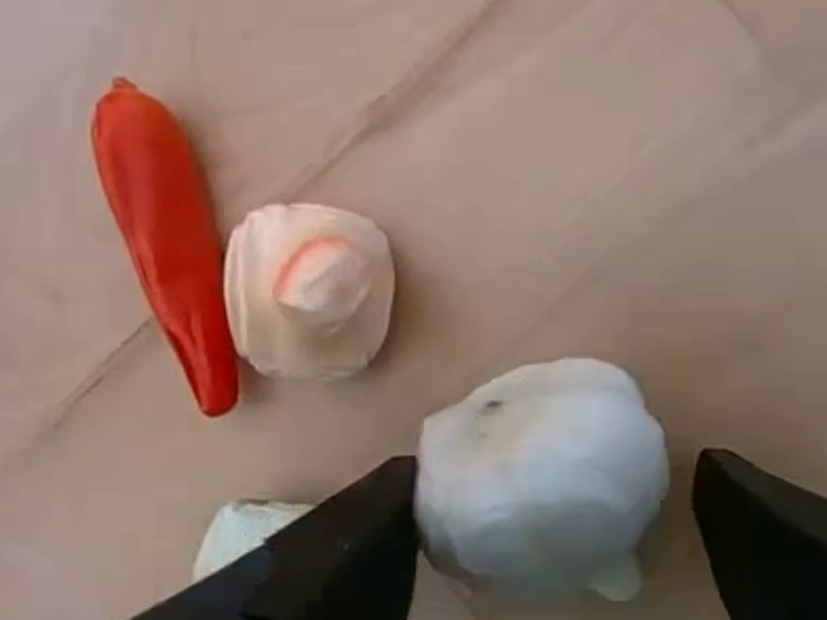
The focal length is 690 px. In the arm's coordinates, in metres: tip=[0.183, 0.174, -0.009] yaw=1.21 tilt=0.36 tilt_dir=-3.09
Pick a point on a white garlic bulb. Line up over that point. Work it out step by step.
White garlic bulb: pixel (543, 477)
Spot straight below the gripper: (560, 499)
Gap right in the picture ≈ -0.001 m
Gap up in the picture ≈ 0.007 m
Picture right, in the arm's axes = (cos(yaw), sin(yaw)) = (cos(1.21), sin(1.21)) = (0.353, 0.936)
Picture up, in the arm's axes = (-sin(yaw), cos(yaw)) = (-0.936, 0.353)
Move = gap right × picture right + gap up × picture up = -0.001 × (0.353, 0.936) + 0.007 × (-0.936, 0.353) = (-0.007, 0.002) m
Goal = tip + move = (0.183, 0.174) + (-0.007, 0.002) = (0.176, 0.176) m
Length of the move = √((-0.007)² + 0.002²) = 0.007 m
Lined up before moving (within 0.02 m)? 0.007 < 0.02, so yes
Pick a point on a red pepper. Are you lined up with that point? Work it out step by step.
Red pepper: pixel (163, 235)
Spot straight below the gripper: (560, 499)
Gap right in the picture ≈ -0.065 m
Gap up in the picture ≈ 0.044 m
Picture right, in the arm's axes = (cos(yaw), sin(yaw)) = (cos(1.21), sin(1.21)) = (0.353, 0.936)
Picture up, in the arm's axes = (-sin(yaw), cos(yaw)) = (-0.936, 0.353)
Move = gap right × picture right + gap up × picture up = -0.065 × (0.353, 0.936) + 0.044 × (-0.936, 0.353) = (-0.064, -0.045) m
Goal = tip + move = (0.183, 0.174) + (-0.064, -0.045) = (0.119, 0.129) m
Length of the move = √((-0.064)² + (-0.045)²) = 0.078 m
Lined up (within 0.02 m)? 0.078 ≥ 0.02, so no
